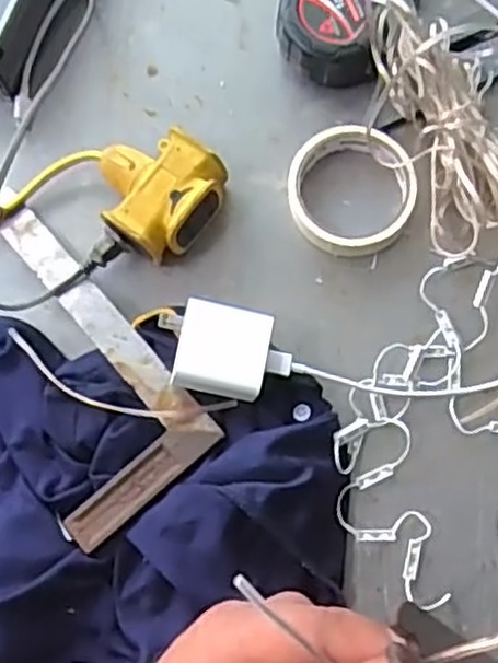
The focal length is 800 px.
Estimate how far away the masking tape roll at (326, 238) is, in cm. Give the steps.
Opposite edges: (352, 124), (352, 257)
Real span ≈ 9.5 cm
Span in the image = 257 − 124 = 133 px
Depth = focal length × real span / span in the image = 800 × 9.5 / 133 = 57.1 cm
